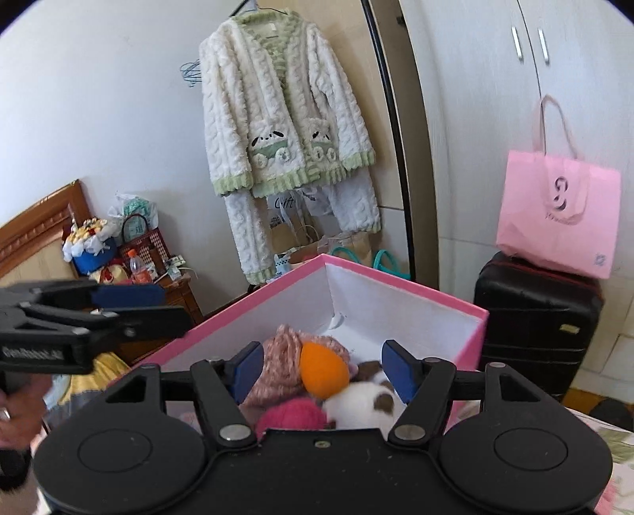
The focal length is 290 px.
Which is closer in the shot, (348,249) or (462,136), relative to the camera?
(462,136)

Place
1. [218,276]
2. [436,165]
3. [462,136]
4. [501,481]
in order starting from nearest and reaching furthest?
[501,481] → [462,136] → [436,165] → [218,276]

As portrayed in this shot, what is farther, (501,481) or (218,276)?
(218,276)

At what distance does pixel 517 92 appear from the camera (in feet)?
1.667

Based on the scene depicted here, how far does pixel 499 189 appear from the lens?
69.1cm

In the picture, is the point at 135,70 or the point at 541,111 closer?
the point at 541,111

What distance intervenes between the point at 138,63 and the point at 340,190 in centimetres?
115.2

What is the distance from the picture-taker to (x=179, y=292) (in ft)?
3.458

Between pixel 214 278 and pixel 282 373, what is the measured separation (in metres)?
1.359

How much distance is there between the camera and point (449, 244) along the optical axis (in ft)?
2.965

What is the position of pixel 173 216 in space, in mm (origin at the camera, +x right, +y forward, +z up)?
(-714, 1272, 308)

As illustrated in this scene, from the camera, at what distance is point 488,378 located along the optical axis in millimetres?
76

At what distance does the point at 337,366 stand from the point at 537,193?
64.7cm

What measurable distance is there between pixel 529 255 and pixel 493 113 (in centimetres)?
38.3

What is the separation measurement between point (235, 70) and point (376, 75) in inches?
19.21

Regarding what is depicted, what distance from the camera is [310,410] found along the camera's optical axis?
0.199 meters

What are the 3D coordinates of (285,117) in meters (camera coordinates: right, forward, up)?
(-0.112, 0.803, 0.500)

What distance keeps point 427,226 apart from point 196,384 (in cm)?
122.9

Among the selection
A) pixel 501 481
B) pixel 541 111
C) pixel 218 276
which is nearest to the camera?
pixel 501 481

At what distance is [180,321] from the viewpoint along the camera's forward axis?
0.147m

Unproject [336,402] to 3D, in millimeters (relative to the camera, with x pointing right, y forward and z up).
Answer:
(11, 213, -94)

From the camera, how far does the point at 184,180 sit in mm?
1246

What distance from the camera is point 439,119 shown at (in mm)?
710
